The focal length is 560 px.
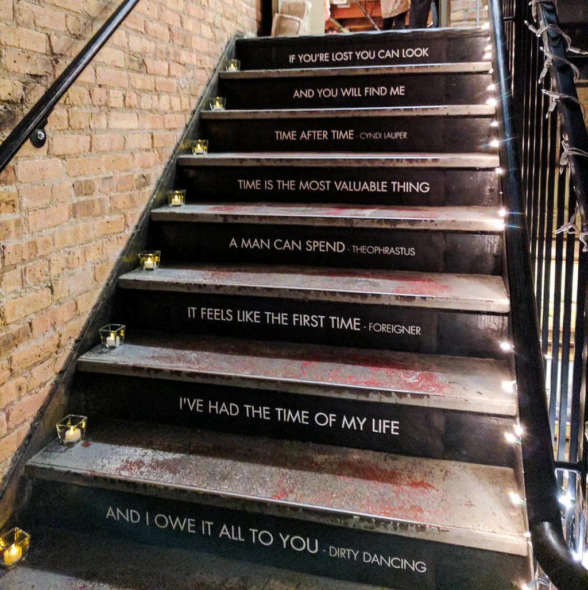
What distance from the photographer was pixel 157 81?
7.63ft

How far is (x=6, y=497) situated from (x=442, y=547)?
3.80 feet

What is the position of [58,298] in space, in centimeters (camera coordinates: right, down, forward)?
(-73, 1, 175)

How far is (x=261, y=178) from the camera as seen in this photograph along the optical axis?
2.44m

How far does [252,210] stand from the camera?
226 centimetres

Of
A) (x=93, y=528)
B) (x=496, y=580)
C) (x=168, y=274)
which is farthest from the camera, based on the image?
(x=168, y=274)

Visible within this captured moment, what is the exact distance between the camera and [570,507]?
5.89 ft

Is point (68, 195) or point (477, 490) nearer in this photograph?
point (477, 490)

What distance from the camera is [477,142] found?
239cm

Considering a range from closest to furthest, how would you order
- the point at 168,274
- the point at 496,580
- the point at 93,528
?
the point at 496,580, the point at 93,528, the point at 168,274

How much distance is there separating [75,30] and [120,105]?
0.31m

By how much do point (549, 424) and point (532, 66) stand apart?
4.89 feet

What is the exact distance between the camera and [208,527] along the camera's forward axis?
4.93ft

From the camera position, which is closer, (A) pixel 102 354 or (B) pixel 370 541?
(B) pixel 370 541

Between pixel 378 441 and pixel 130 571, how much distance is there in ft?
2.46

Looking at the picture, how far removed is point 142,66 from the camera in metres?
2.20

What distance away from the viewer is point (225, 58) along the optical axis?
3.06m

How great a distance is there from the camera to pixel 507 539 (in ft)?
4.22

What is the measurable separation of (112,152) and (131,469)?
1097mm

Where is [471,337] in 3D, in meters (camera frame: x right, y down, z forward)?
(0.57, 0.14, 1.80)

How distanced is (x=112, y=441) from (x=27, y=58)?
3.69ft

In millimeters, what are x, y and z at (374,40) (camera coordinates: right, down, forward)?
(414, -1307, 2896)

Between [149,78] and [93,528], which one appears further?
[149,78]
